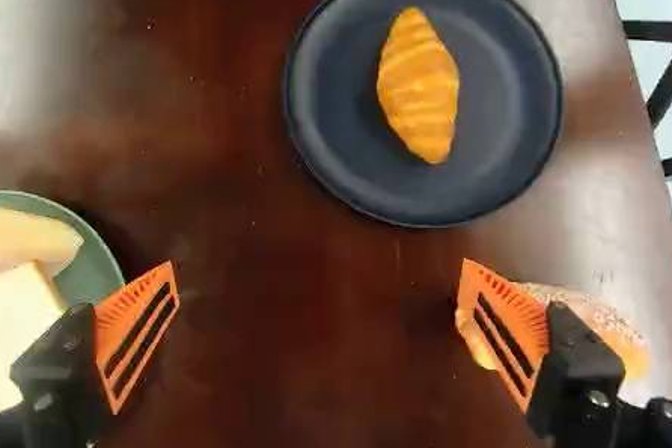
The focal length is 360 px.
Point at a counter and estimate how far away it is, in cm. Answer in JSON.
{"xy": [258, 427], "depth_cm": 29.8}
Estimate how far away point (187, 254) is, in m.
0.322
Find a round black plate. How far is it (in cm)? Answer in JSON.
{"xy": [508, 145], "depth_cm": 33.5}
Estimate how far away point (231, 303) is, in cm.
31.5
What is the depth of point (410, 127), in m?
0.310
